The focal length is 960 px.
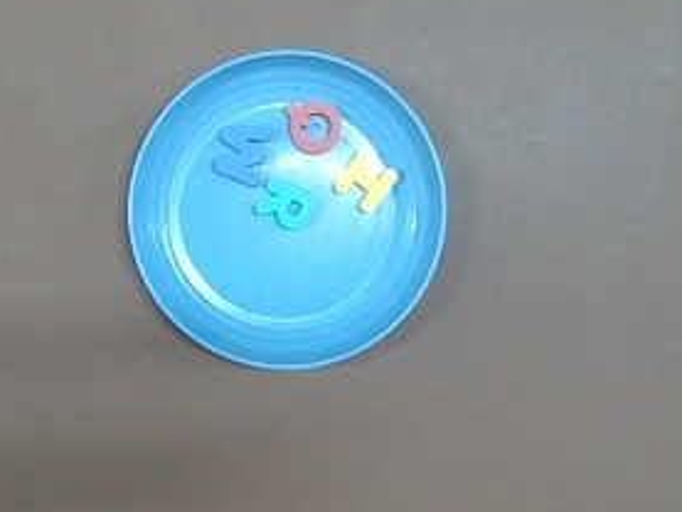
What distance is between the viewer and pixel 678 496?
0.63 m

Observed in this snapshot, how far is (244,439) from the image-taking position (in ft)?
2.04

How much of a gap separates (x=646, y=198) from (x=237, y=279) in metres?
0.26

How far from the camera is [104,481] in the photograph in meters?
0.62

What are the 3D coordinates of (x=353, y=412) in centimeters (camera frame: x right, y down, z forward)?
(0.7, 10.3, 62.4)

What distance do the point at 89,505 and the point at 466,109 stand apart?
35.8 centimetres

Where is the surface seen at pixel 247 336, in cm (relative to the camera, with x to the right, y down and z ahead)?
(-6.1, 5.2, 60.7)

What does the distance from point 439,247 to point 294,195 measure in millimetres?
97

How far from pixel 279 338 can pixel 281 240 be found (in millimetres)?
63

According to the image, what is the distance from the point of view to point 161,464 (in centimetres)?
62.1

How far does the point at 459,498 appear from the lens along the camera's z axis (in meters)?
0.63

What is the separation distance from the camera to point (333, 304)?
616 mm

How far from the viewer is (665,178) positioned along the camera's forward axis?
627 millimetres

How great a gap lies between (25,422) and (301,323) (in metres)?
0.20

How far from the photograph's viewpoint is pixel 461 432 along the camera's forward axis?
62.7cm

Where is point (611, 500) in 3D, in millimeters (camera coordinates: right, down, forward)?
(175, 161, 632)

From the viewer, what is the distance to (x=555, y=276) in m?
0.63

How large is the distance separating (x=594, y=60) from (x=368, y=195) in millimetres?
164
